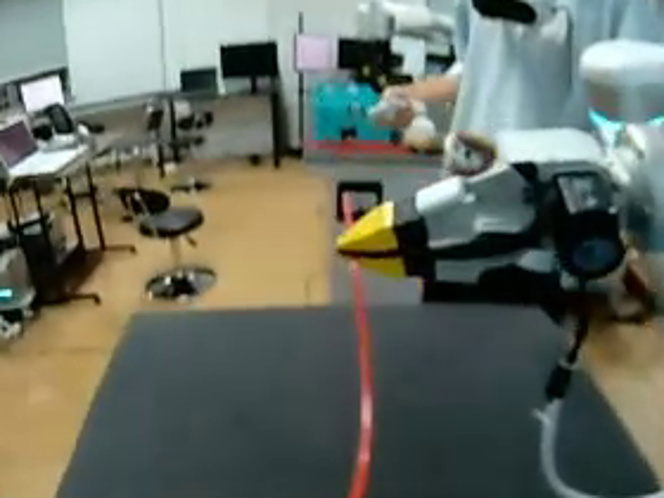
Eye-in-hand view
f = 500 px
Input: How much deeper does the spot at (84,299) sit in the image than the spot at (226,475), in metres? Round it.
Output: 1.95 metres.
Input: Camera-to-spot at (506,451) range, in metres? Round it.
Output: 0.51 metres.
Input: If you stretched a string from the spot at (506,451) straight to the spot at (17,131), how long would it be, in metres? Round it.
Output: 2.53 metres.
Input: please estimate depth for the spot at (17,131)
Report lengths in metres. Round it.
Output: 2.13 metres.
